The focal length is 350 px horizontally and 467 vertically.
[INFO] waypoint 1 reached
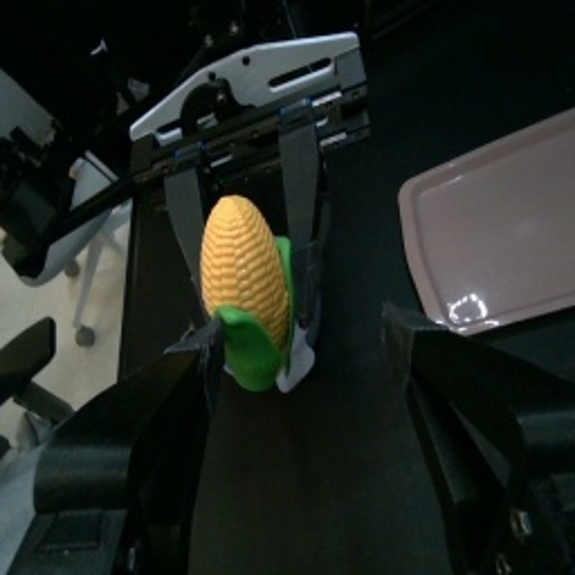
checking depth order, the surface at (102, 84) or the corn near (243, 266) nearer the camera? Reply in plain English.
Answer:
That would be the corn near (243, 266).
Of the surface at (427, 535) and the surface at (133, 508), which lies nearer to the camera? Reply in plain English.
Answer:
The surface at (133, 508) is in front.
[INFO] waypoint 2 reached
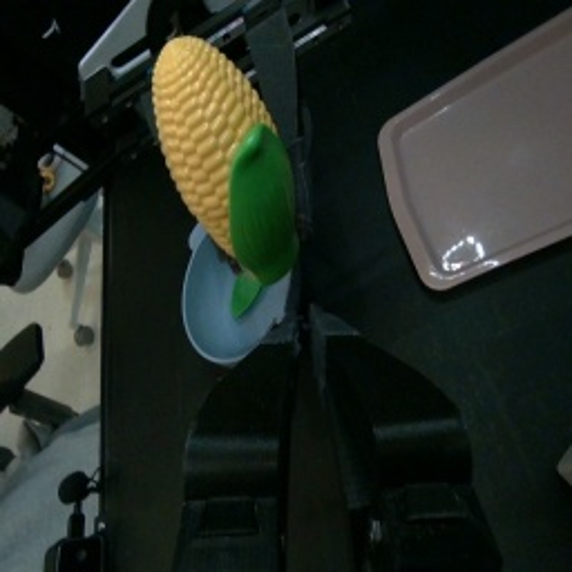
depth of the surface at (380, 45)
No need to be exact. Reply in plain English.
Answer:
35 centimetres from the camera.
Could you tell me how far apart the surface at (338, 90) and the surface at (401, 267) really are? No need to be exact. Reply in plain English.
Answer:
I get 17 centimetres.
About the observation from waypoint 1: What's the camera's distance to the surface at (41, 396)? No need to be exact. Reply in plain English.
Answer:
Somewhere near 68 centimetres.
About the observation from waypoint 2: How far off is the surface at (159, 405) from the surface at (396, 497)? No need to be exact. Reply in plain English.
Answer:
Just about 31 centimetres.
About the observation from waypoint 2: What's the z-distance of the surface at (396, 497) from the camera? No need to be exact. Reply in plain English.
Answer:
About 7 centimetres.
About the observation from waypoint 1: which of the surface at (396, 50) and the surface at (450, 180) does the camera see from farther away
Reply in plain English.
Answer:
The more distant is the surface at (396, 50).
